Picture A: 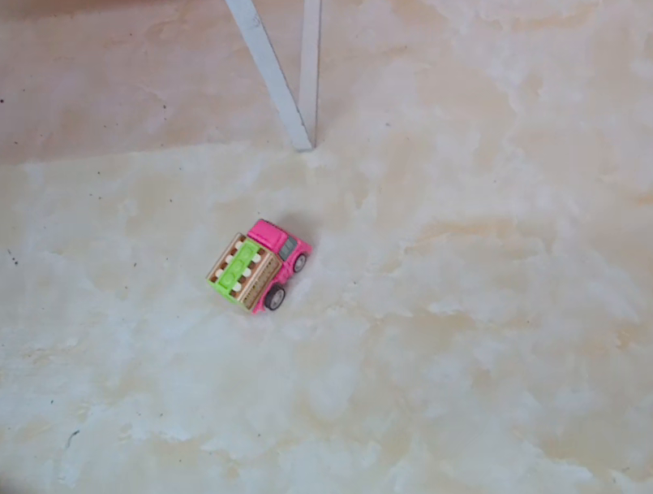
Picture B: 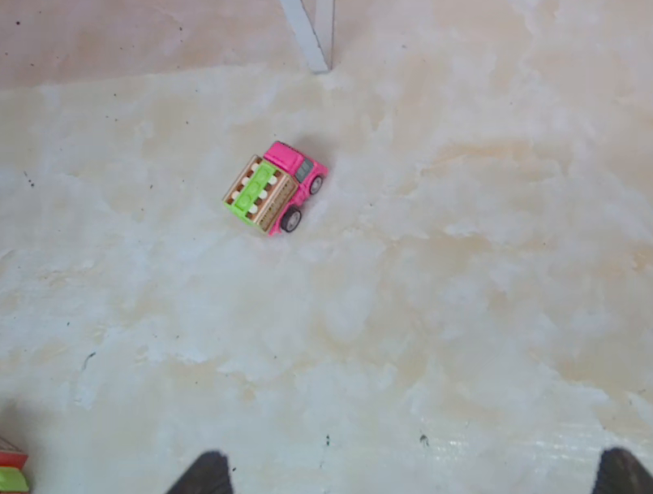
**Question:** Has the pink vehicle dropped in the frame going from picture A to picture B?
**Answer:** No

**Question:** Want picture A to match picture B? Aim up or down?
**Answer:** Down

